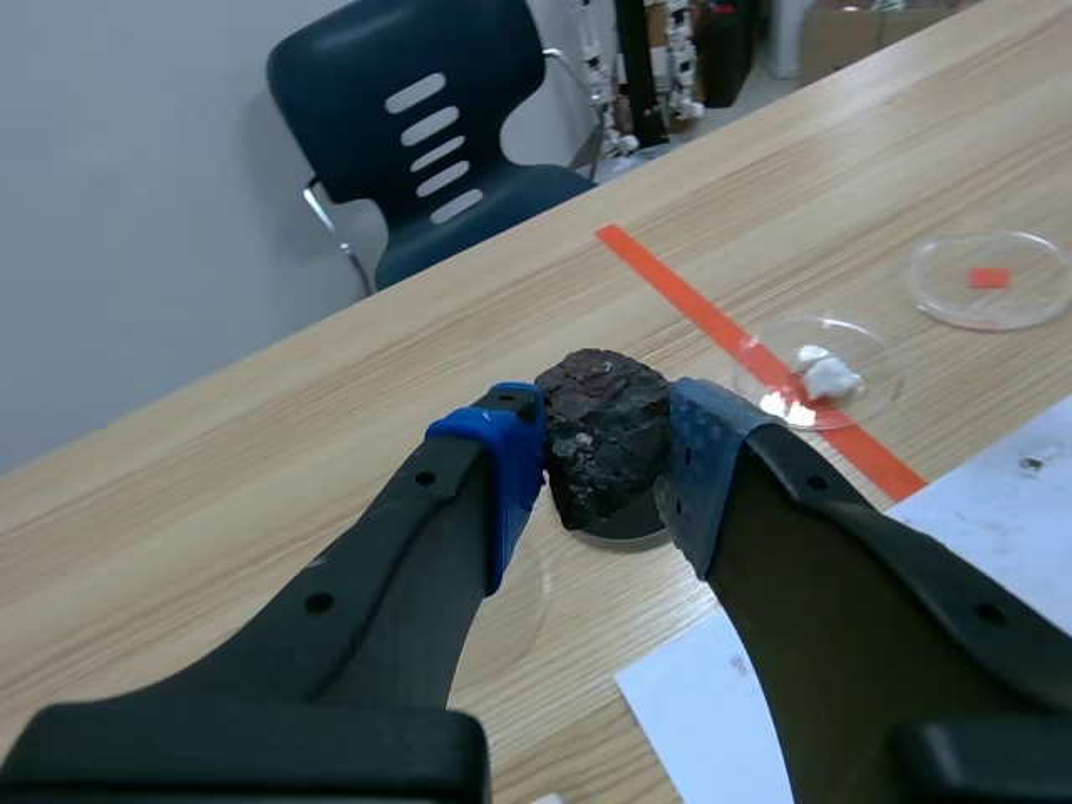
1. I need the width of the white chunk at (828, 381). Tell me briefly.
Just about 0.031 meters.
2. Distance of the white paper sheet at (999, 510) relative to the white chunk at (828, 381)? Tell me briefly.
Close to 0.103 meters.
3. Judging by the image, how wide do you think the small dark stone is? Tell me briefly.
Close to 0.027 meters.
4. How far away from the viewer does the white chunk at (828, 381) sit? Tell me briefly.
0.364 meters from the camera.
